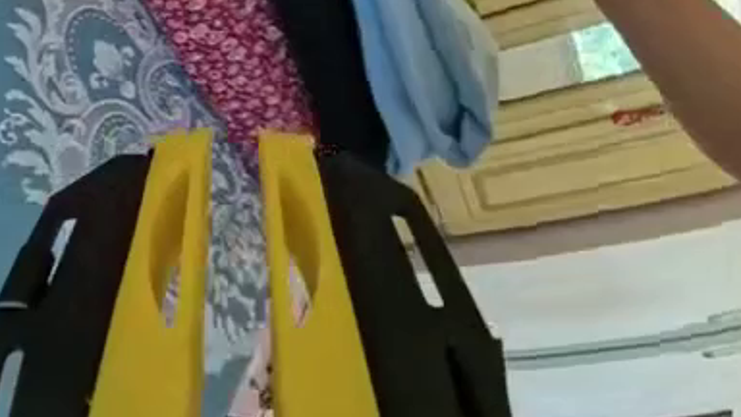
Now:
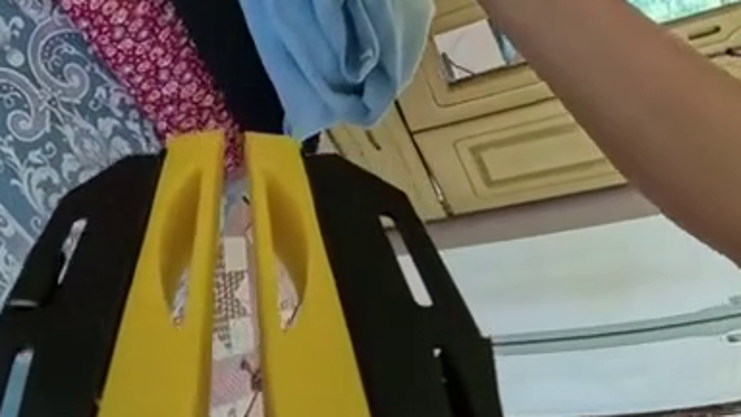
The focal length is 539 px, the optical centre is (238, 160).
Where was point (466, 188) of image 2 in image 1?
[462, 210]
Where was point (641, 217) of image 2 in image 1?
[631, 241]
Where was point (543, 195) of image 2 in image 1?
[539, 219]
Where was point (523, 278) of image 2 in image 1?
[516, 298]
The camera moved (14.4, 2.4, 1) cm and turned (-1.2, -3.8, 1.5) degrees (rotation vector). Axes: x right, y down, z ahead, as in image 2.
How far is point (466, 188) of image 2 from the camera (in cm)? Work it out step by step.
In image 1: (462, 210)
Lens distortion: too large to triangulate
Estimated depth ≈ 165.7 cm
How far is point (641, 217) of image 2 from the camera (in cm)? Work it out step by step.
In image 1: (631, 241)
Lens distortion: too large to triangulate
Estimated depth ≈ 138.0 cm
